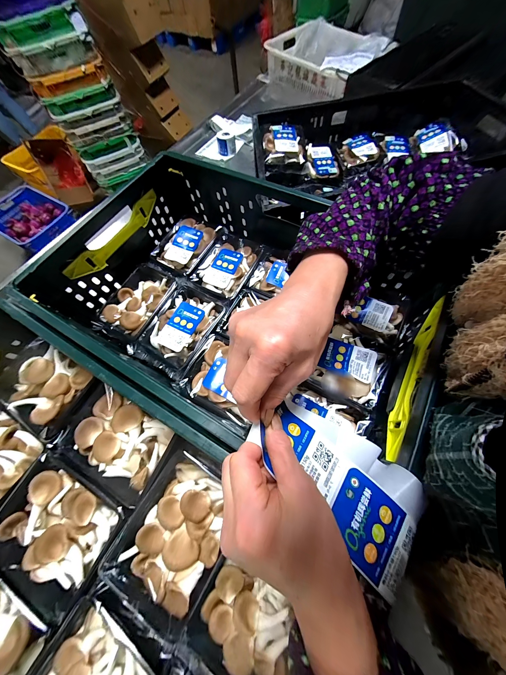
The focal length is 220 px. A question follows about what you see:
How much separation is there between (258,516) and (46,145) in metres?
2.508

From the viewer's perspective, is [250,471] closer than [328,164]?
Yes

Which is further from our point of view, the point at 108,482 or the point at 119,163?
the point at 119,163

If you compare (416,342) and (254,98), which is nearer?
(416,342)

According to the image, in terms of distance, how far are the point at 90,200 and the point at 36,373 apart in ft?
6.570

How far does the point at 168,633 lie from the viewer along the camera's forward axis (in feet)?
0.844

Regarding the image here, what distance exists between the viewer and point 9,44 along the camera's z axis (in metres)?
1.007

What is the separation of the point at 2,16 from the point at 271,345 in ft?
6.403

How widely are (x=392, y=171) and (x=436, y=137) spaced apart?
68.0 cm

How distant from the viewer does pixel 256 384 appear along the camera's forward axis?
151 millimetres

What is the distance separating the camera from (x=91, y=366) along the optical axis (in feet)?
0.935

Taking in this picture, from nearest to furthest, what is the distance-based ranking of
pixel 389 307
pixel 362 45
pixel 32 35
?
pixel 389 307 → pixel 32 35 → pixel 362 45

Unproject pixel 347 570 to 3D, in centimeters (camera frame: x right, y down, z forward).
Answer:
(6.1, 14.8, 14.6)

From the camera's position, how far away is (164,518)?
0.292 meters

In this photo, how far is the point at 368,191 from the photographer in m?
0.232

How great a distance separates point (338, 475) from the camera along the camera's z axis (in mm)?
206

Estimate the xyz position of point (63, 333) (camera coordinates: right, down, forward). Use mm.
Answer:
(-257, -6, 305)

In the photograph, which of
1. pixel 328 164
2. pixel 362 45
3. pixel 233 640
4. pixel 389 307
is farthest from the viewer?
pixel 362 45

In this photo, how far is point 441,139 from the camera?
2.057ft

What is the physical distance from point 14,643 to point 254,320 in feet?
1.478

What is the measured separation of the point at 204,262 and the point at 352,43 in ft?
5.334

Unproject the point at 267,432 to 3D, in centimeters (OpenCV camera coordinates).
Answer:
(1.2, 7.9, 18.9)

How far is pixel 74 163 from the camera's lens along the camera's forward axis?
5.366 ft
